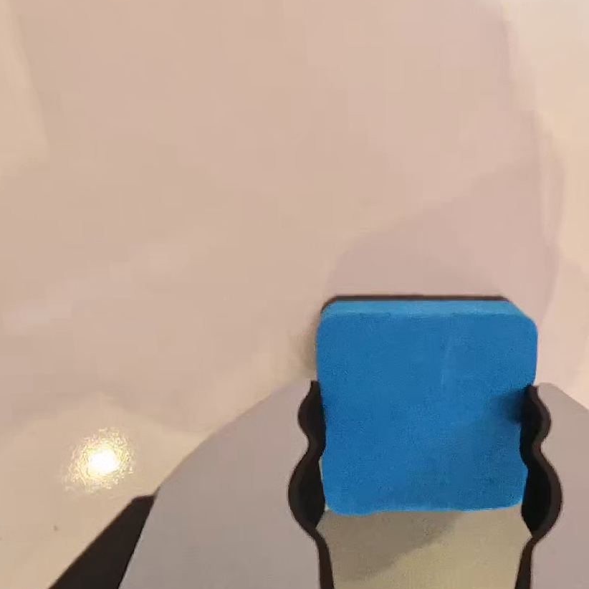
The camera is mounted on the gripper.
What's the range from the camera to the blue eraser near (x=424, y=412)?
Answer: 129 millimetres
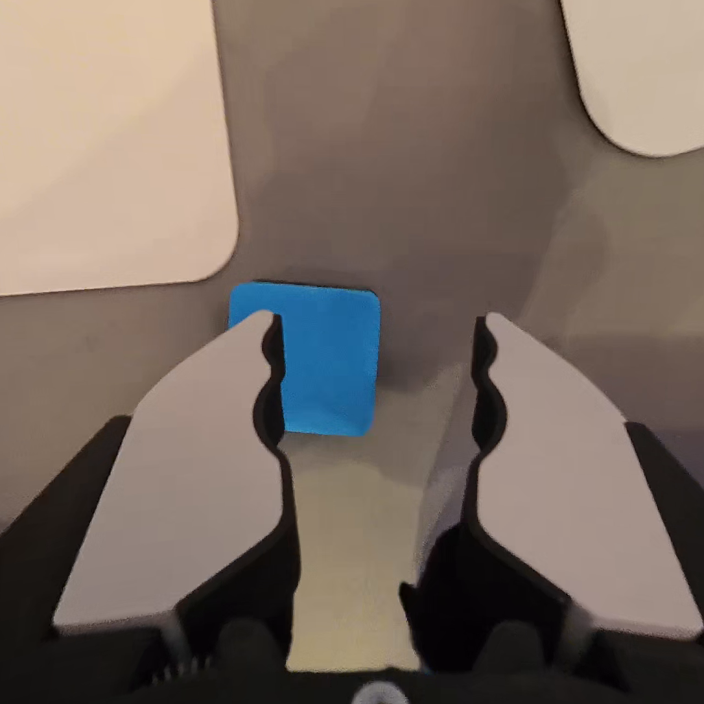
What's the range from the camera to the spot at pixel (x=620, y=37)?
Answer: 173 millimetres
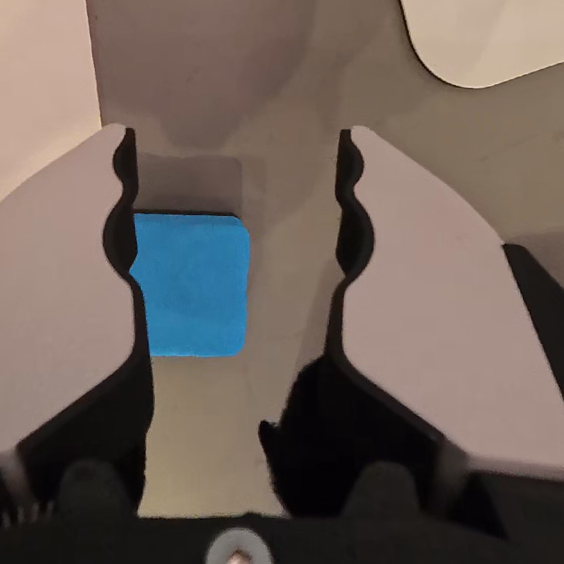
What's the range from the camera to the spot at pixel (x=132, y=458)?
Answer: 242 millimetres
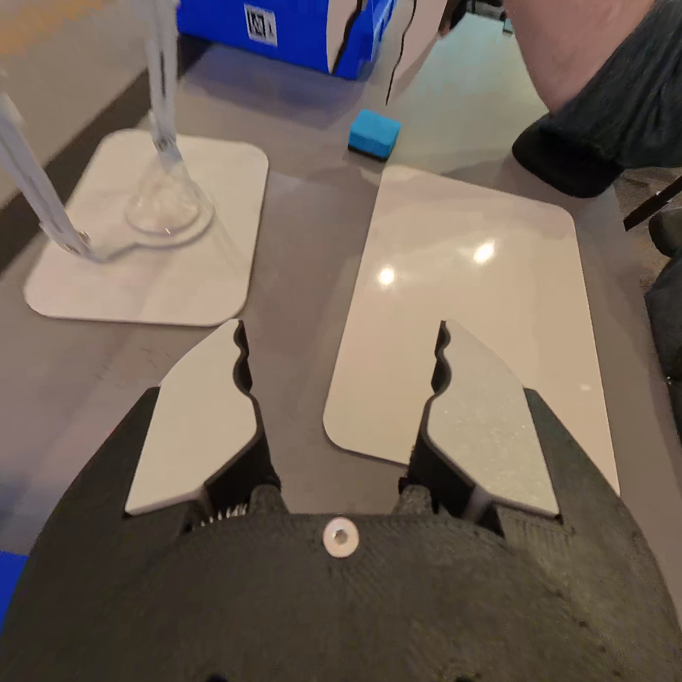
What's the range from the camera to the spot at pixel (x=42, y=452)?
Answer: 186 millimetres
